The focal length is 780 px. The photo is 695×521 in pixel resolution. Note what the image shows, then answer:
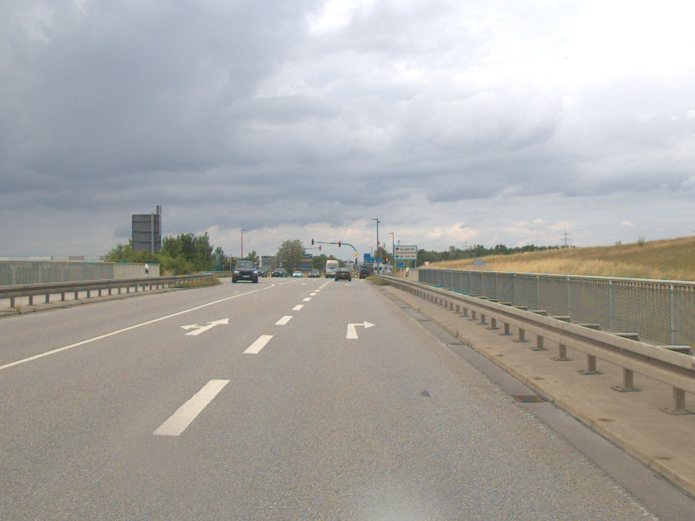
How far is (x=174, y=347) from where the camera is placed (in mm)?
14262

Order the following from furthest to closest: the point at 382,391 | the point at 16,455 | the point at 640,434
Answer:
the point at 382,391, the point at 640,434, the point at 16,455

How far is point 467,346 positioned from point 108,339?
23.1 ft

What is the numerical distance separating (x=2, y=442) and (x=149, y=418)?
4.80ft

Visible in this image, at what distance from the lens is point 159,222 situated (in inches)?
2422

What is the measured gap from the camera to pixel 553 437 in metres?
6.92

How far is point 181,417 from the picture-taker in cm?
778

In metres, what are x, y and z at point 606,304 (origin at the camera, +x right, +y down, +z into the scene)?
(4.09, 0.67, 12.28)

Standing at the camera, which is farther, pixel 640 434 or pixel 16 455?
pixel 640 434

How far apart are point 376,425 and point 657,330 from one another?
4.79 metres

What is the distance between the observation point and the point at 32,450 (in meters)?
6.34

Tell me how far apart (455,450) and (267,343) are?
29.0 feet

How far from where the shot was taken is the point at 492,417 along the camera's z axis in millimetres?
7820

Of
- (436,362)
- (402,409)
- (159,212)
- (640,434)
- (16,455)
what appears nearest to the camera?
(16,455)

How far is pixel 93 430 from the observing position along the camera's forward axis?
716cm

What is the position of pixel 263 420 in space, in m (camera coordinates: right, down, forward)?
(-0.82, 1.49, 7.62)

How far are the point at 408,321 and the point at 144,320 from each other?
7.17 metres

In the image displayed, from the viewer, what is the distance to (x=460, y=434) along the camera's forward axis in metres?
7.12

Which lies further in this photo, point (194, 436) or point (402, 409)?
point (402, 409)

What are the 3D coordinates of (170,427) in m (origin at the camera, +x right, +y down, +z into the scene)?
(-1.65, 1.48, 7.25)

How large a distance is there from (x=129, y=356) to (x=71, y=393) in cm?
359

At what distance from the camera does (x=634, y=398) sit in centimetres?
830

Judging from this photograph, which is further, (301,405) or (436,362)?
(436,362)
